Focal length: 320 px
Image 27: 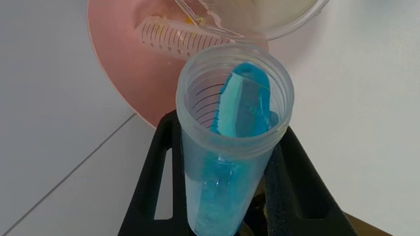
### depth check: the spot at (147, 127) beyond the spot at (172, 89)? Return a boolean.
true

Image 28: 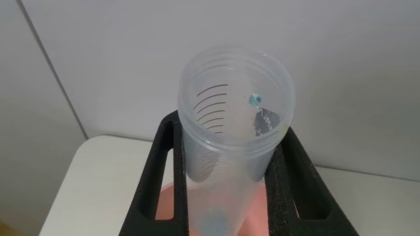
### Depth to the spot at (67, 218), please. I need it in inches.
12.6

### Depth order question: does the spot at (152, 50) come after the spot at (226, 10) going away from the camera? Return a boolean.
true

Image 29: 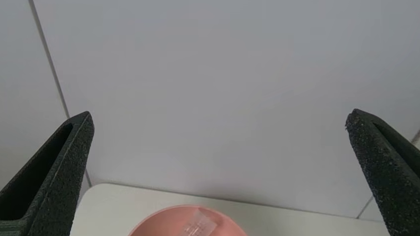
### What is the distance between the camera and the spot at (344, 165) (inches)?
15.9

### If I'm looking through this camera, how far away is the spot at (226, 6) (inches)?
10.9

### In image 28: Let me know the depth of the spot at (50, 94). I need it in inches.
12.3

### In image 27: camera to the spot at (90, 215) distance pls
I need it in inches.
17.2

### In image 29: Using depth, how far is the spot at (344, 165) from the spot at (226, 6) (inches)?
9.9

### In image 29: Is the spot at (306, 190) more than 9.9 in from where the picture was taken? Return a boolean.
true

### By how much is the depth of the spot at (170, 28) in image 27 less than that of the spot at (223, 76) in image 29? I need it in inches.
2.6

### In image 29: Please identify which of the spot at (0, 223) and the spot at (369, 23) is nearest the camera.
spot at (0, 223)

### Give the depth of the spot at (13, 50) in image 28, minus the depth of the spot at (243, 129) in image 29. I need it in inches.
-4.4

